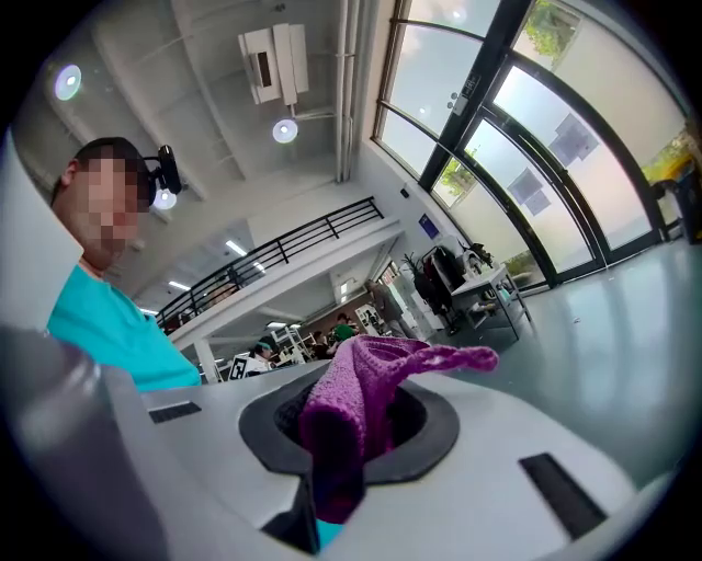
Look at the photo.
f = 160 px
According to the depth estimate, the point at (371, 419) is eight centimetres from the camera.
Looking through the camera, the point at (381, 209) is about three hundred ninety-nine centimetres away.
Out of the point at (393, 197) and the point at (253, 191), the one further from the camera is the point at (253, 191).
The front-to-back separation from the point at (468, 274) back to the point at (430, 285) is sixty centimetres.
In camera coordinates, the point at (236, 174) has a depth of three hundred fifty-seven centimetres.
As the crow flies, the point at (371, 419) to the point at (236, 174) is five hundred fifty-nine centimetres.
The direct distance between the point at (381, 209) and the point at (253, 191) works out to three hundred fifty-four centimetres.
